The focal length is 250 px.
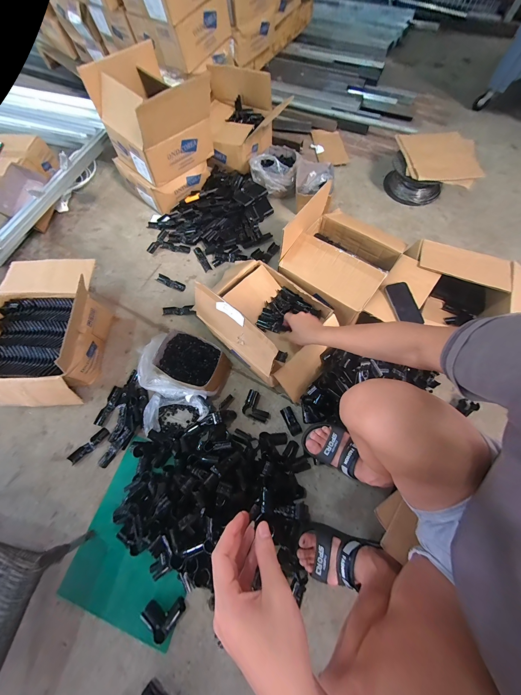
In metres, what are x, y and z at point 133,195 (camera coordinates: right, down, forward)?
(-0.590, -0.700, 1.138)

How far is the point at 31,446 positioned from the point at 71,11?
1816mm

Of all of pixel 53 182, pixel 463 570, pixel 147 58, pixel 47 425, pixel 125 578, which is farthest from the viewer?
pixel 53 182

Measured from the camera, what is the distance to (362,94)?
129.2 centimetres

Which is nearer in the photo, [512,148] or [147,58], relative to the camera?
[147,58]

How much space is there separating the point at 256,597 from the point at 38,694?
0.789 m

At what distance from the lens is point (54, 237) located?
1081 millimetres

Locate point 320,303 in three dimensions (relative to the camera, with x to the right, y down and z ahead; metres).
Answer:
(0.186, -0.136, 0.766)

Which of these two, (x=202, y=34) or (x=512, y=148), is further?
(x=512, y=148)

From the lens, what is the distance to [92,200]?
1145mm

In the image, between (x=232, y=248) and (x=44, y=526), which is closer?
(x=44, y=526)

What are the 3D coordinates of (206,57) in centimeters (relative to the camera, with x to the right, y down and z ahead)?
(-22.4, -120.2, 102.2)

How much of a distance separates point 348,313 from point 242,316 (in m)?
0.358

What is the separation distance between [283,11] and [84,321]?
1825mm

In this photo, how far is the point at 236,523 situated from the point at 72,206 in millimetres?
1475

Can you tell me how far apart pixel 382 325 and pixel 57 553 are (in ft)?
2.820

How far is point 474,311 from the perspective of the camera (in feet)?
2.780

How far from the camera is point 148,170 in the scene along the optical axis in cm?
93.5

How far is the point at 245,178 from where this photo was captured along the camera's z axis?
1102mm

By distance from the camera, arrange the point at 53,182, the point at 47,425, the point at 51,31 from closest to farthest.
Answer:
the point at 47,425 → the point at 53,182 → the point at 51,31

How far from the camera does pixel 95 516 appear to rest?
696mm

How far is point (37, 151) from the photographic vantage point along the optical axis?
3.679 feet

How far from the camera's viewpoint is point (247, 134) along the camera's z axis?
1.090 meters
